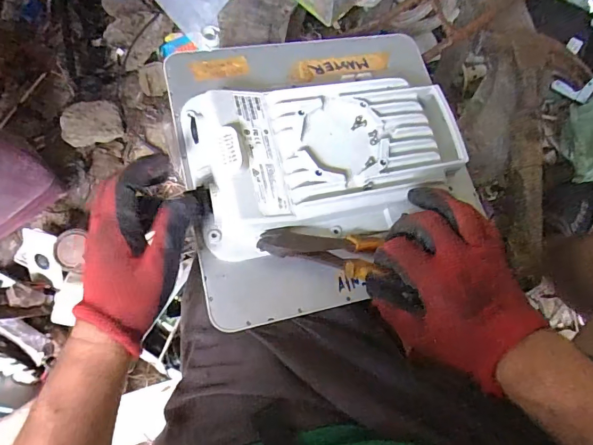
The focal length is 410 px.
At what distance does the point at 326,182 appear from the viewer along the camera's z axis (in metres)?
0.39

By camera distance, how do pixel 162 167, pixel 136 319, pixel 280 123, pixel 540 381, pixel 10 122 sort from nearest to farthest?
pixel 540 381 → pixel 136 319 → pixel 162 167 → pixel 280 123 → pixel 10 122

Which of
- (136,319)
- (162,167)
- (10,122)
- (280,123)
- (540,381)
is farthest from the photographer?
(10,122)

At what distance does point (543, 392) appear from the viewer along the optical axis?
280 mm

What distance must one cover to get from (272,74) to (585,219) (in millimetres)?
665

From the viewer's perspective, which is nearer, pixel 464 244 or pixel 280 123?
pixel 464 244

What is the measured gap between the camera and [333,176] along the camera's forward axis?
0.39m

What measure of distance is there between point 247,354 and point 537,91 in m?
0.44

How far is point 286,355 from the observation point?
0.36m

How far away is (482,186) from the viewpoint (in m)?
0.47

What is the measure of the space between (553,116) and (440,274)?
0.75 meters

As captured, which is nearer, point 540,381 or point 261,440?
point 540,381

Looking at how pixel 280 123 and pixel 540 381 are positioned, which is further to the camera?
pixel 280 123

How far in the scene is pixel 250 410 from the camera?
34.8 cm

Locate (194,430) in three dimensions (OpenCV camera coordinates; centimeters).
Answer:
(-8.9, 18.2, 35.8)

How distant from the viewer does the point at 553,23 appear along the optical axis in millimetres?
880

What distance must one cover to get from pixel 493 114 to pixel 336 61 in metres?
0.20

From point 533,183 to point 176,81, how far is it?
0.40m

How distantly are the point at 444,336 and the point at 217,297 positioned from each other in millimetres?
194

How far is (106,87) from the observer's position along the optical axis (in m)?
0.86

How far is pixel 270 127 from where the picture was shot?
0.40m

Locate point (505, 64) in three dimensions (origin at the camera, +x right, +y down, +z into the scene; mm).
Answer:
(251, -190, 492)

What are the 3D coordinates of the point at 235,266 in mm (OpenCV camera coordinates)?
(-57, 41, 380)
